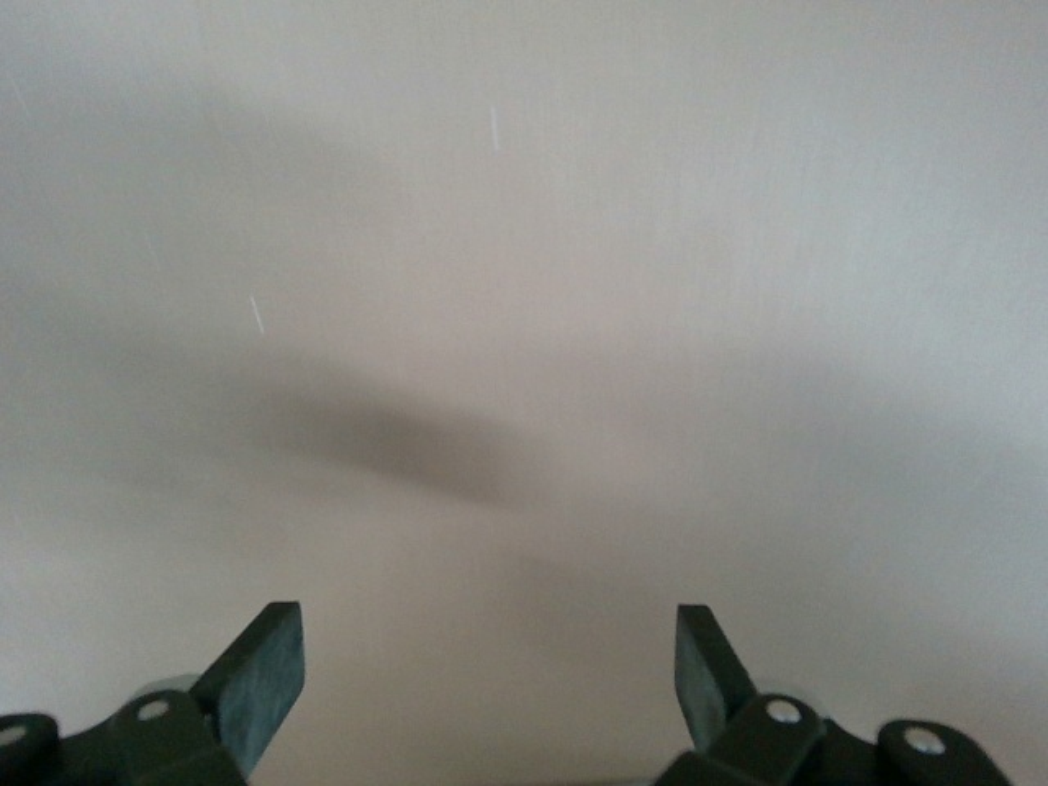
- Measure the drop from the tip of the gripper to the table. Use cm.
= 7.1
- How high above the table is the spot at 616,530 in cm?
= 0.0
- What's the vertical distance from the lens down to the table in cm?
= 20.6
